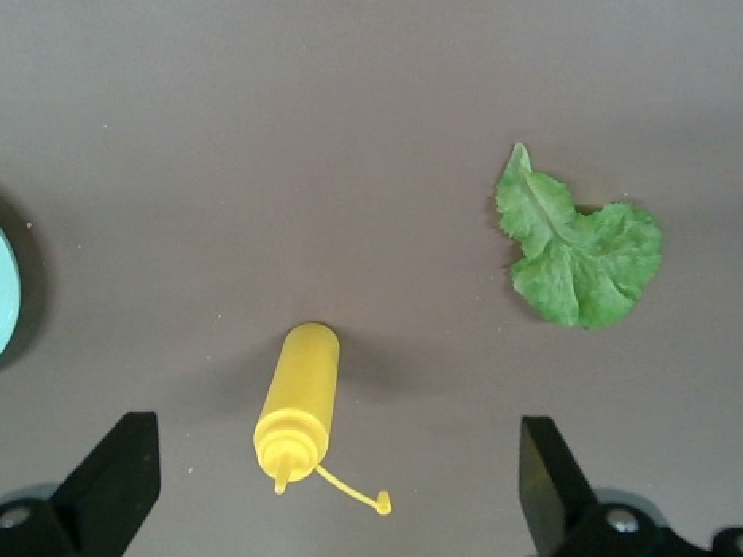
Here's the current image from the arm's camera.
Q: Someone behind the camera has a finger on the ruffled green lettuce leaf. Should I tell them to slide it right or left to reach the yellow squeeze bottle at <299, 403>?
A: left
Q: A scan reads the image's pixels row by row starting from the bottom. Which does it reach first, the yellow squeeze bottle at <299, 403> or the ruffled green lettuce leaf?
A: the yellow squeeze bottle
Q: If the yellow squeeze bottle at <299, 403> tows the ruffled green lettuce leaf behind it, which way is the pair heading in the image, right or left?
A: left
